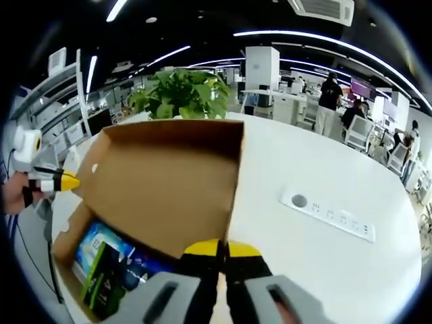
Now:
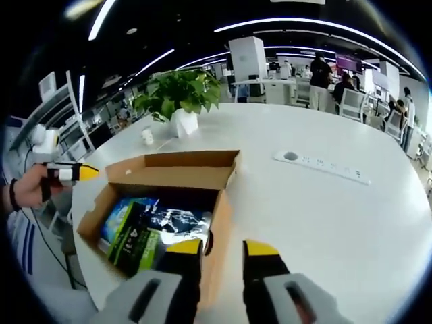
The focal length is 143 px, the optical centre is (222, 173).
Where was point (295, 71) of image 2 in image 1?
[306, 88]
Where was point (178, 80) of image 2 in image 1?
[183, 81]
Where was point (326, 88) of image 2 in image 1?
[334, 109]
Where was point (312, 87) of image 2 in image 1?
[320, 107]
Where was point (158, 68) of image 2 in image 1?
[171, 62]
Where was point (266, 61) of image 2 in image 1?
[279, 74]
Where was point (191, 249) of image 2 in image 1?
on the gripper
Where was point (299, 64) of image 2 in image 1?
[311, 81]
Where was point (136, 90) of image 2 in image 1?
[146, 80]
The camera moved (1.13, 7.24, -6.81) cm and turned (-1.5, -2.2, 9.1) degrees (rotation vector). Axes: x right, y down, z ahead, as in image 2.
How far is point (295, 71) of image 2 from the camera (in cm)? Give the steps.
Match in image 1: (306, 88)
Lens distortion: too large to triangulate
Depth ≈ 399.9 cm
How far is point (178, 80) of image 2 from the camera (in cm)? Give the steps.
Match in image 1: (183, 81)
Lens distortion: too large to triangulate
Depth ≈ 43.1 cm
